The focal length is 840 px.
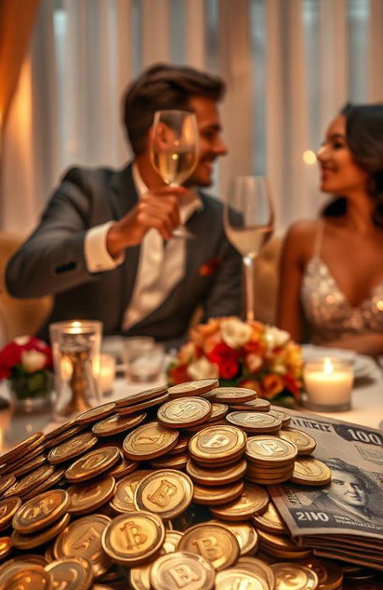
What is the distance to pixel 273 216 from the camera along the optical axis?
159 cm

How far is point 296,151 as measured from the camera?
4.00m

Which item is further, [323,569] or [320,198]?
[320,198]

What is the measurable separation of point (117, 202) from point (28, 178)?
52.9 inches

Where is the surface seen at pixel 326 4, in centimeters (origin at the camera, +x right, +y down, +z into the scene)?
(65, -139, 399)

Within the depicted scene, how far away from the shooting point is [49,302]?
330 cm

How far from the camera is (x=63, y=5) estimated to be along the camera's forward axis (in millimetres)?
4038

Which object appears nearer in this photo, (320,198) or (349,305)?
(349,305)

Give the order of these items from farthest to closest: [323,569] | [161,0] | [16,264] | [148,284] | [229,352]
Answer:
[161,0] > [148,284] > [16,264] > [229,352] > [323,569]

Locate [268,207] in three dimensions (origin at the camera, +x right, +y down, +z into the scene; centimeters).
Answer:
(15, -17, 159)

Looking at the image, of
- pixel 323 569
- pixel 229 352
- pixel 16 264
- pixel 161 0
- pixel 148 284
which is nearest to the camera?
pixel 323 569

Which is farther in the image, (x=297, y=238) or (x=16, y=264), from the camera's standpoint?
(x=297, y=238)

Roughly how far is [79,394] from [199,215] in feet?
5.07

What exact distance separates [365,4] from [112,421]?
3662mm

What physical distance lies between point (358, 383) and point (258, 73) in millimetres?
2663

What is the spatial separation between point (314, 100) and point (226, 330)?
2861 millimetres

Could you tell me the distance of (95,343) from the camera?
4.63 ft

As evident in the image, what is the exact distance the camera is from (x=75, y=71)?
13.2ft

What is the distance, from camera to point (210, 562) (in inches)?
26.0

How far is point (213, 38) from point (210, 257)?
165cm

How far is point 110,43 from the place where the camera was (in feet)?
13.2

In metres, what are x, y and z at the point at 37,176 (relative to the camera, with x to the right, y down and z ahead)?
(-0.74, -0.57, 4.08)

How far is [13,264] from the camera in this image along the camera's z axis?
2337mm
